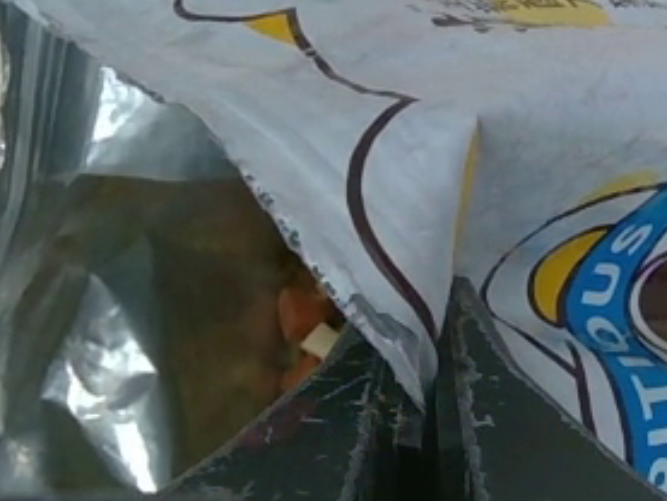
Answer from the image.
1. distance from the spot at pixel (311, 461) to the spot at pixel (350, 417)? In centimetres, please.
1 centimetre
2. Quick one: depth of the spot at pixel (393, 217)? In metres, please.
0.13 metres
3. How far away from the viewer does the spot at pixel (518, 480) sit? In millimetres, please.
79 millimetres
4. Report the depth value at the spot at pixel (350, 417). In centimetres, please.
9 centimetres
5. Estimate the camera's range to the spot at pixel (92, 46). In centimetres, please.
17 centimetres
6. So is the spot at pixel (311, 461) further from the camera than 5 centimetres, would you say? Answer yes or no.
yes
